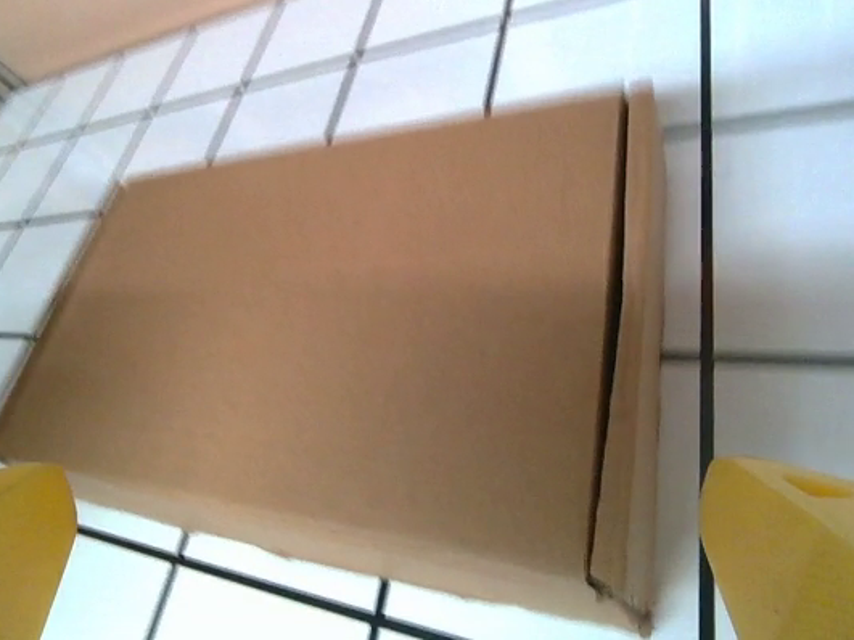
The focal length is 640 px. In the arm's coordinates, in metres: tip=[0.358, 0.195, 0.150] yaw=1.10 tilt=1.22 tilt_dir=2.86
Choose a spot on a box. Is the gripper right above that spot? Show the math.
Box: pixel (341, 352)
Spot straight below the gripper: (582, 630)
Error right in the picture: about -0.055 m
Error up in the picture: about 0.084 m
Picture right, in the arm's axes = (cos(yaw), sin(yaw)) = (cos(1.10), sin(1.10)) = (0.454, 0.891)
Picture up, in the arm's axes = (-sin(yaw), cos(yaw)) = (-0.891, 0.454)
Move = error right * picture right + error up * picture up = -0.055 * (0.454, 0.891) + 0.084 * (-0.891, 0.454) = (-0.100, -0.011) m
Goal = tip + move = (0.358, 0.195) + (-0.100, -0.011) = (0.258, 0.184) m
Distance to move = sqrt((-0.100)^2 + (-0.011)^2) = 0.101 m
Lined up (within 0.02 m)? 0.101 >= 0.02, so no
